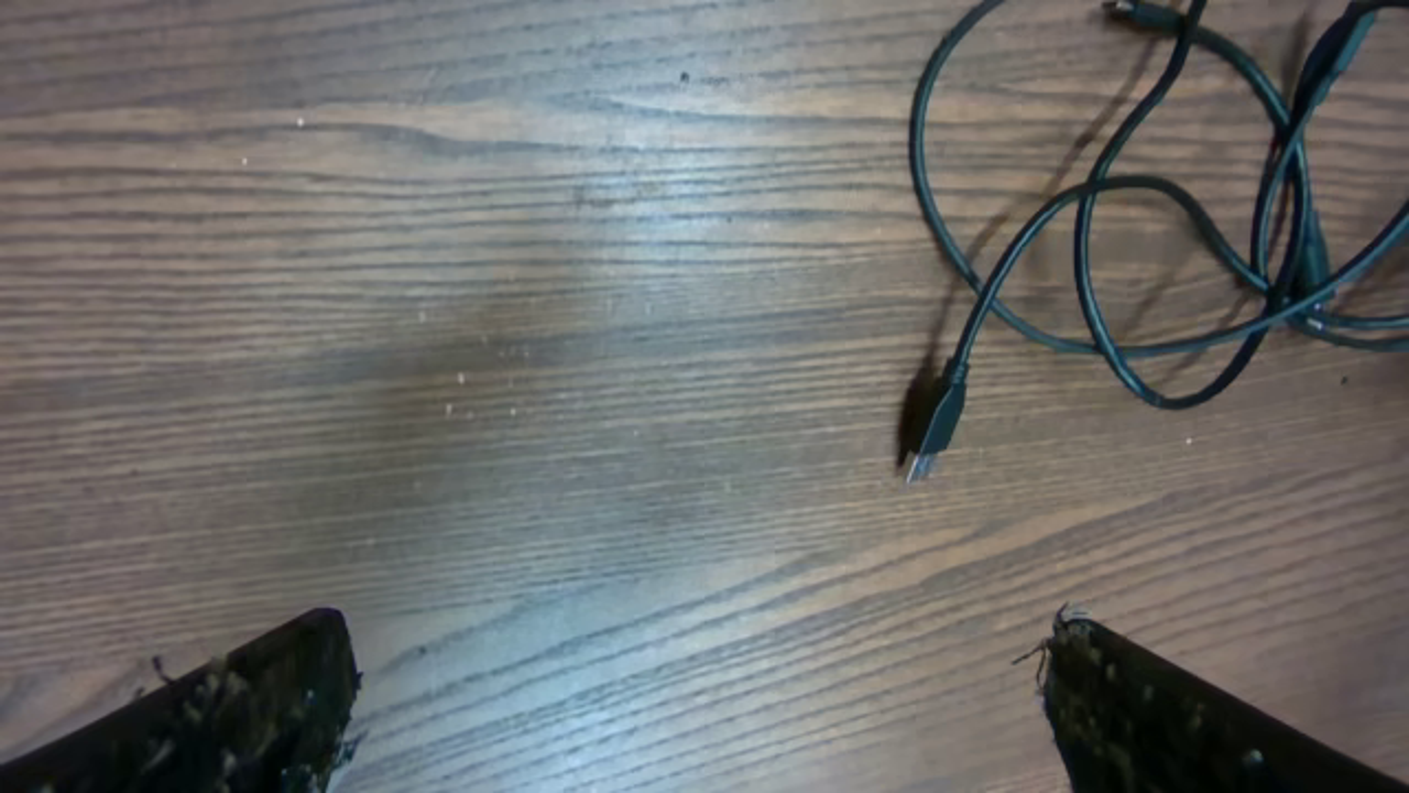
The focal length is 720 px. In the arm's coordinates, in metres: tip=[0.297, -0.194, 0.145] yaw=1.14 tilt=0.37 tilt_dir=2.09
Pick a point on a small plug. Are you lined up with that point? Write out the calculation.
Small plug: at (941, 397)
Going straight down, the gripper lands at: (604, 426)
Error right in the image ≈ 0.117 m
Error up in the image ≈ 0.010 m
Image right, in the arm's axes = (cos(yaw), sin(yaw)) = (cos(1.14), sin(1.14)) = (0.418, 0.909)
Image up, in the arm's axes = (-sin(yaw), cos(yaw)) = (-0.909, 0.418)
Move = error right * image right + error up * image up = 0.117 * (0.418, 0.909) + 0.010 * (-0.909, 0.418) = (0.040, 0.111) m
Target = tip + move = (0.297, -0.194) + (0.040, 0.111) = (0.337, -0.083) m
Length of the move = sqrt(0.040^2 + 0.111^2) = 0.118 m
Lined up (within 0.02 m)? 0.118 >= 0.02, so no
